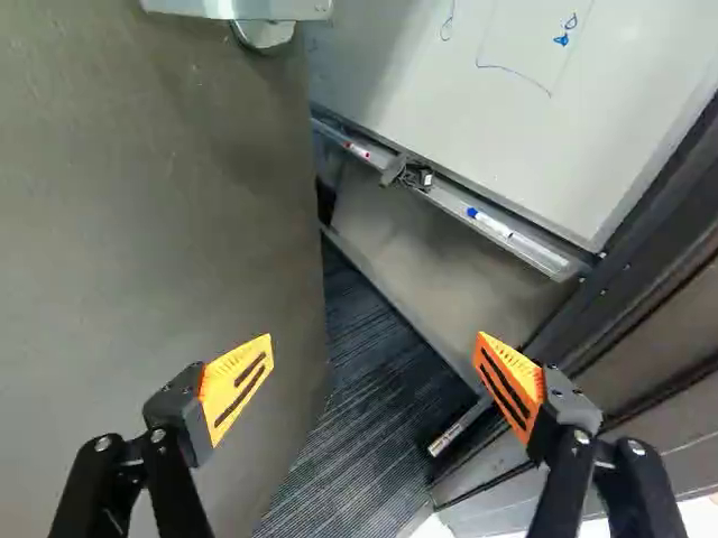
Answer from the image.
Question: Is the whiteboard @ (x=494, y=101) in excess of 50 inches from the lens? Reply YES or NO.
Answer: NO

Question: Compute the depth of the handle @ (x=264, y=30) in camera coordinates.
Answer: ~9.3 inches

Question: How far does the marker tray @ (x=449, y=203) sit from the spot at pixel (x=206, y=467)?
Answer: ~27.8 inches

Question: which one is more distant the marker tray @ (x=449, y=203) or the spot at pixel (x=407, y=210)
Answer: the spot at pixel (x=407, y=210)

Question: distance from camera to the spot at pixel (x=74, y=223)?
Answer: ~6.6 inches

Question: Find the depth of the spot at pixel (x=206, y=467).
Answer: ~15.7 inches

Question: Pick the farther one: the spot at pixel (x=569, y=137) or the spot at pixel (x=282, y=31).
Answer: the spot at pixel (x=569, y=137)

